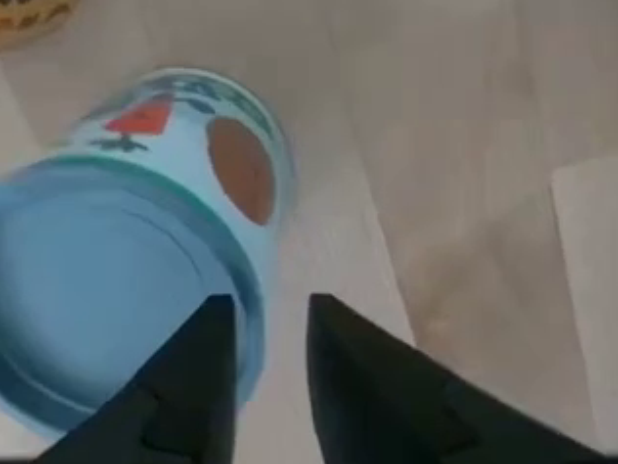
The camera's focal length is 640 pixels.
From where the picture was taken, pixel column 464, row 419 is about seven centimetres away.
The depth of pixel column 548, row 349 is twenty-one centimetres.
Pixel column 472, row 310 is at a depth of twenty centimetres.
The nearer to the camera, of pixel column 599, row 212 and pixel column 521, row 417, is pixel column 521, row 417.
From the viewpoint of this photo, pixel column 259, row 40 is seventeen centimetres away.
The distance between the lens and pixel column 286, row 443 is twenty-three centimetres.
